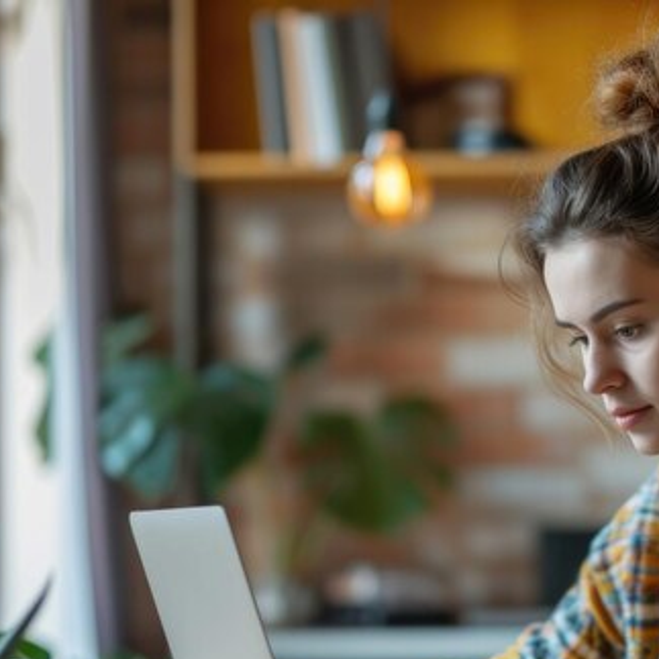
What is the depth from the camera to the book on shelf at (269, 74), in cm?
405.5
